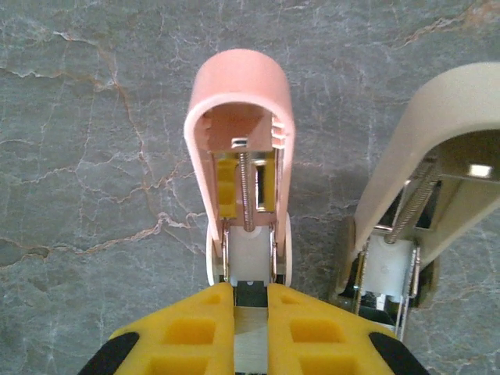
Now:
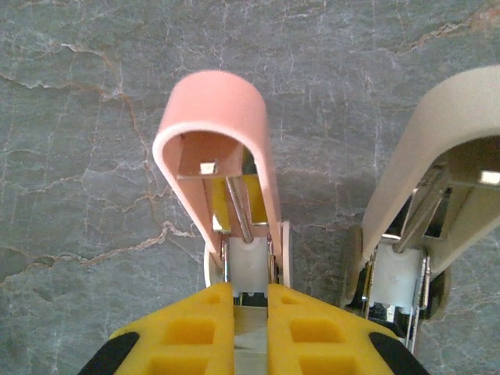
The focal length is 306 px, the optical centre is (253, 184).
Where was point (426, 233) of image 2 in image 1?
[417, 224]
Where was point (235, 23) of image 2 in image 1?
[231, 14]
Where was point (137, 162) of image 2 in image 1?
[132, 153]
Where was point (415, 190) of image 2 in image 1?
[407, 182]
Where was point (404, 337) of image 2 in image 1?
[393, 324]
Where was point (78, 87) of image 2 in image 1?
[71, 77]
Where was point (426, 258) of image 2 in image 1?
[417, 248]
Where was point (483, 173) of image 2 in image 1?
[473, 166]
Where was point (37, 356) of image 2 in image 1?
[33, 345]
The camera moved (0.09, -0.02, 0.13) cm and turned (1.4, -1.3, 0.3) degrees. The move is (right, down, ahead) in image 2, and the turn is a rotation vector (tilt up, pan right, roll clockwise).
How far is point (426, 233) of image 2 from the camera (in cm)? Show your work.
In image 1: (417, 224)
Lens distortion: small
With the camera's turn undone = (417, 224) rotated by (-1.4, 1.3, -0.3) degrees = (427, 231)
Disparity in y = 231 − 233 = -2 px, too small to triangulate
Estimated depth ≈ 8.4 cm
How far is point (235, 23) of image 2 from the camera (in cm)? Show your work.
In image 1: (231, 14)
Lens distortion: small
With the camera's turn undone = (231, 14) rotated by (-1.4, 1.3, -0.3) degrees = (237, 24)
Disparity in x = 237 − 235 = 2 px, too small to triangulate
Estimated depth ≈ 13.3 cm
